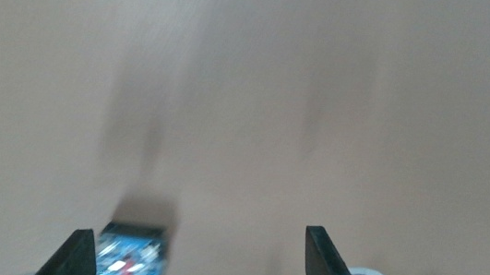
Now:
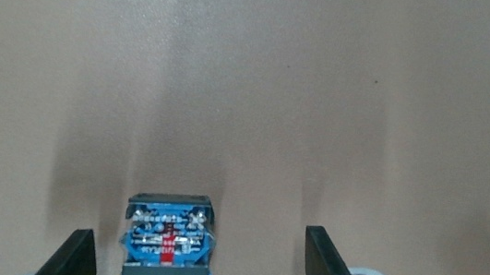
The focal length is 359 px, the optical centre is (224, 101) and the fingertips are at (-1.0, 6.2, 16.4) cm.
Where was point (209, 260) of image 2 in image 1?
out of view
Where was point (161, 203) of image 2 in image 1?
[126, 235]
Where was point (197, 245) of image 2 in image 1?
[151, 270]
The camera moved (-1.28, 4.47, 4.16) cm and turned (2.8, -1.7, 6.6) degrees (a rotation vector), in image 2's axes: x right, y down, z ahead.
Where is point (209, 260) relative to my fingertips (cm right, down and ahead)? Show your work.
Match in image 1: out of view, so can't triangulate
Estimated depth ≈ 14.9 cm
Right of the camera = (x − centre x) × depth / focal length = (209 − 224) × 14.9 / 359 = -0.6 cm
Down from the camera = (y − centre y) × depth / focal length = (260 − 101) × 14.9 / 359 = 6.6 cm
Offset = (right, down, depth) − fingertips = (-0.6, 6.6, 14.9) − (-1.0, 6.2, 16.4) = (0.4, 0.4, -1.5) cm
Between the fingers? yes
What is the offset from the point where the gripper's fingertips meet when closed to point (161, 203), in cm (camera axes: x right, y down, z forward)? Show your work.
Match in image 1: (126, 235)
Lens distortion: small
Corrected for the turn = (126, 235) rotated by (-2.8, 1.7, -6.6) degrees = (153, 264)
Parallax in y = 264 − 203 = 61 px
Pixels from centre = 264 − 101 = 163 px
Depth = (focal length × move down − pixels from centre × move ahead) / parallax = (359 × 4.47 − 163 × 4.16) / 61 = (1604.73 − 678.08) / 61 = 926.65 / 61 = 15.2 cm
Right of the camera = (x − centre x) × depth / focal length = (161 − 224) × 15.2 / 359 = -2.7 cm
Down from the camera = (y − centre y) × depth / focal length = (203 − 101) × 15.2 / 359 = 4.3 cm
Offset = (right, down, depth) − fingertips = (-2.7, 4.3, 15.2) − (-1.0, 6.2, 16.4) = (-1.7, -1.9, -1.2) cm
Between the fingers? no
